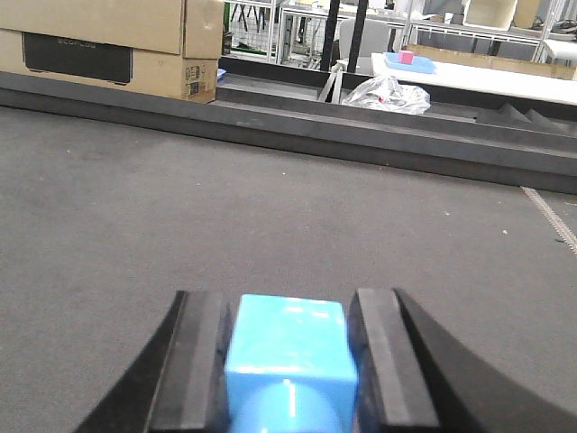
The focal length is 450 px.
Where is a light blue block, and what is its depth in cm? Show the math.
Position in the image: (287, 346)
Edge pixels: (225, 363), (354, 363)
Span in pixels = 354 − 225 = 129 px
Actual span ≈ 2.7 cm
Distance = focal length × actual span ÷ span in pixels = 450 × 2.7 ÷ 129 = 9.4 cm
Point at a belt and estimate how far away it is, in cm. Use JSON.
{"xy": [271, 207], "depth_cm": 72.8}
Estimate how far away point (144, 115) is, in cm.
95.0
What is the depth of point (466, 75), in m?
1.979
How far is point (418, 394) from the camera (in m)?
0.090
